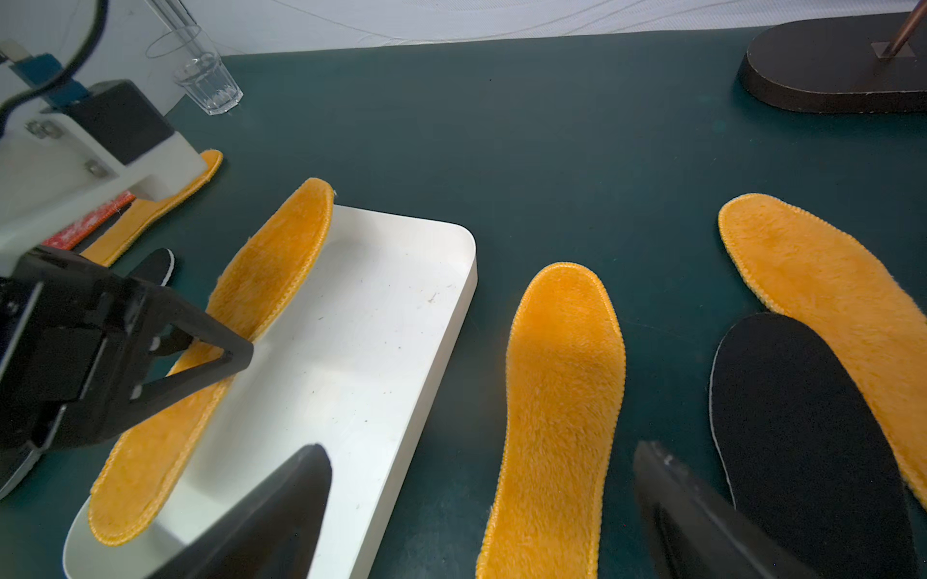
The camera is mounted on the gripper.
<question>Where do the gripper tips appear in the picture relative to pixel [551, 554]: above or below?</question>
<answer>In the picture, the gripper tips are above pixel [551, 554].</answer>
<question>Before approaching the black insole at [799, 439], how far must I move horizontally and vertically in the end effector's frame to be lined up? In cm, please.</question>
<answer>Aligning the claw with the black insole at [799, 439] in the tool frame takes 18.7 centimeters right and 6.9 centimeters down.</answer>
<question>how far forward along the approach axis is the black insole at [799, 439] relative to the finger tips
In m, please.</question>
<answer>Around 0.068 meters forward.</answer>
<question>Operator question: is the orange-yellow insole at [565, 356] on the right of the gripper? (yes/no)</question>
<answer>yes</answer>
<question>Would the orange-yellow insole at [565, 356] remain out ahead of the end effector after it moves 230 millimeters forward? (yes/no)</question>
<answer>no</answer>
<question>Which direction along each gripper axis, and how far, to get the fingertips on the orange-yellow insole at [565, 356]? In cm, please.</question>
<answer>Go 6.6 centimeters right, 5.6 centimeters down and 12.0 centimeters forward.</answer>
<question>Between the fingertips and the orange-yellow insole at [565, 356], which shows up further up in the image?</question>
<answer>In the image, the orange-yellow insole at [565, 356] appears further up.</answer>
